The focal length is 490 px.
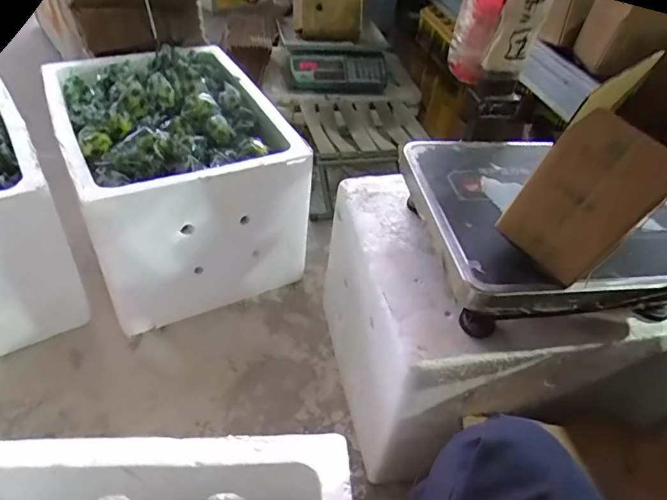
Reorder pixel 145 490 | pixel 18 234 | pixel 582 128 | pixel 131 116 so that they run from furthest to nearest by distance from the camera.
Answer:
pixel 131 116, pixel 18 234, pixel 145 490, pixel 582 128

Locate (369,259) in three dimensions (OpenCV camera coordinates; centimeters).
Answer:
(5.0, 1.4, 67.5)

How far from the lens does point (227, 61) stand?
3.609 ft

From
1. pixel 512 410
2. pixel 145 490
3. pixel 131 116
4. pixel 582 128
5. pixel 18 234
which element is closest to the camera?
pixel 582 128

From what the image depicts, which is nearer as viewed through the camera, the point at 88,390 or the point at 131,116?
the point at 88,390

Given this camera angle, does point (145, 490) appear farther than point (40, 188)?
No

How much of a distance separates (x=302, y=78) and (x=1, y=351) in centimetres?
118.1

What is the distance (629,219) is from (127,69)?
0.96 metres

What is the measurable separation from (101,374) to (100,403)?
53mm

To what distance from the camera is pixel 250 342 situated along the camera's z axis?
37.28 inches

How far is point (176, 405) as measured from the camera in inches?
31.78

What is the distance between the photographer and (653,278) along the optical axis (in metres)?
0.55

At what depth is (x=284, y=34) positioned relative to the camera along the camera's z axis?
5.258 ft

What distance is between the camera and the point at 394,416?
2.006ft

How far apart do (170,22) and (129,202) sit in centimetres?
66.1

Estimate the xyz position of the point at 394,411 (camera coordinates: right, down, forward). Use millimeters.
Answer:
(76, 200, 609)

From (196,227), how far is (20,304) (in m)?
0.31

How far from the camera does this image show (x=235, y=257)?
92.5cm

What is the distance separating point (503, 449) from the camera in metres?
0.38

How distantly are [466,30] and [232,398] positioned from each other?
70.1 centimetres

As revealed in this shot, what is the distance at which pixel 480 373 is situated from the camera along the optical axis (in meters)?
0.58

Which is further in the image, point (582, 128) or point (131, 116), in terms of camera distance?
point (131, 116)

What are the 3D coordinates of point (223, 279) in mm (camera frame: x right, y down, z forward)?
(-210, 57, 941)
